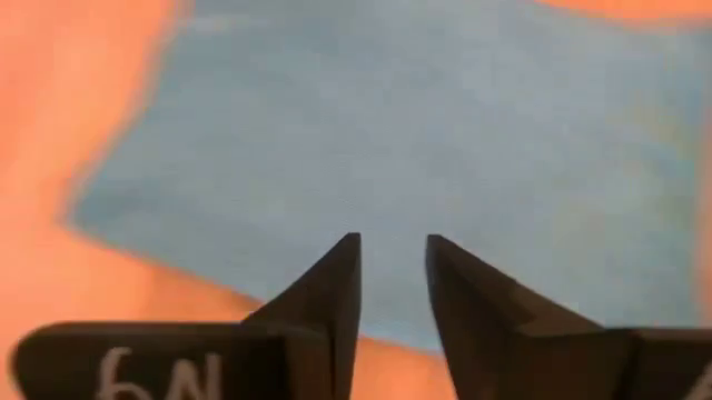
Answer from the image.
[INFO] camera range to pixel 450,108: 198 mm.
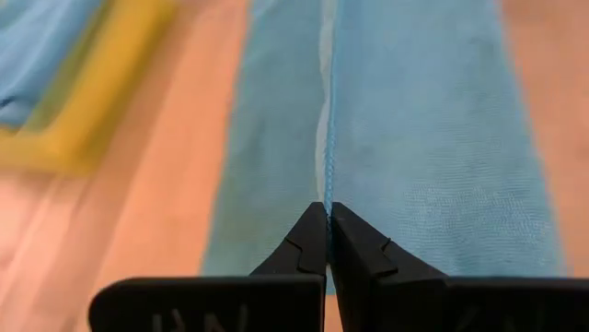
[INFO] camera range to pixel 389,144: 206 mm.
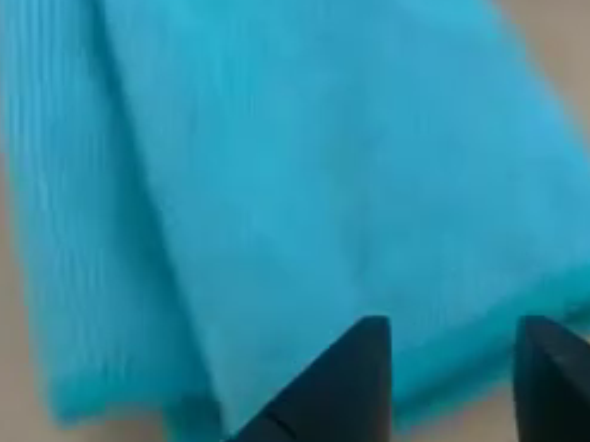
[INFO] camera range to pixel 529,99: 159 mm.
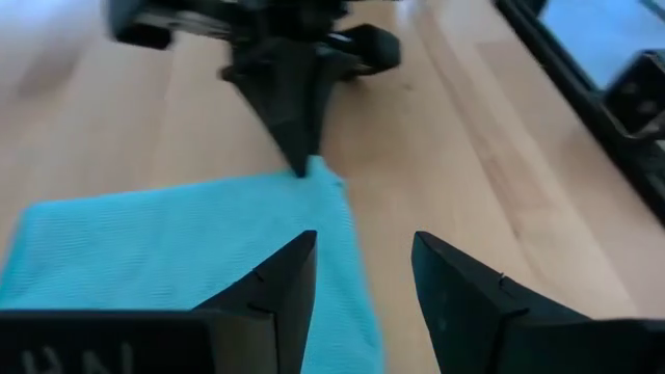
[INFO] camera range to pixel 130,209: 225 mm.
